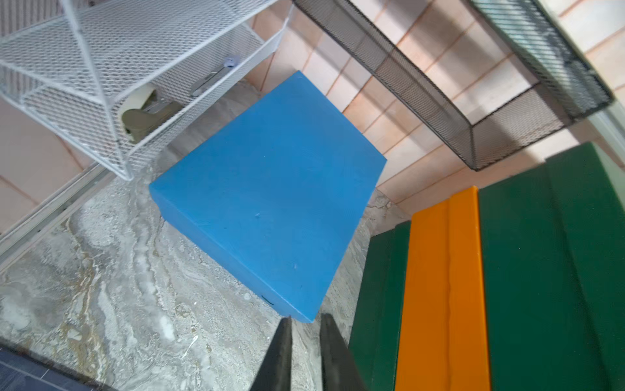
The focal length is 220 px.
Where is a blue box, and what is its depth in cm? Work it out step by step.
Location: (265, 196)
Opposite edges: (219, 132), (343, 256)
Size in the image = √((343 − 219)² + (256 − 132)²) = 175 px
Physical size ≈ 24.5 cm
Distance = focal length × physical size / size in the image = 220 × 24.5 / 175 = 30.8 cm
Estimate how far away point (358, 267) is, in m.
0.479
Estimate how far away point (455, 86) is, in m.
0.385
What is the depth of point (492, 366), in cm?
21.9
